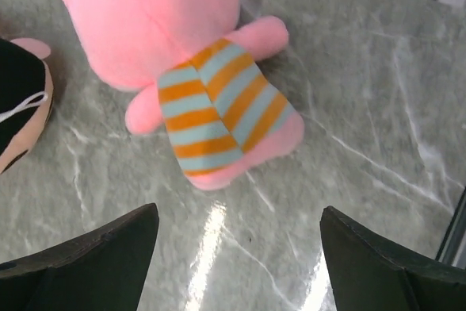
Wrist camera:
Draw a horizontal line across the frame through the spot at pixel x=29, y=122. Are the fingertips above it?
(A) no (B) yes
(A)
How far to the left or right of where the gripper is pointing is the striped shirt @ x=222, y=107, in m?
0.011 m left
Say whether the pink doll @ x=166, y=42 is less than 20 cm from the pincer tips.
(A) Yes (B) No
(A)
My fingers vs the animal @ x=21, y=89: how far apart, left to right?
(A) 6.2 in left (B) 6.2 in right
(A)
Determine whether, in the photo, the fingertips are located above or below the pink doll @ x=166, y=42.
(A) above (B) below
(B)
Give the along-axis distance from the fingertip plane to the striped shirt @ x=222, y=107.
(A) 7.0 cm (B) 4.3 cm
(A)
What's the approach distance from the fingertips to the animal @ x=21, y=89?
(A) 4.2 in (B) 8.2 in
(A)
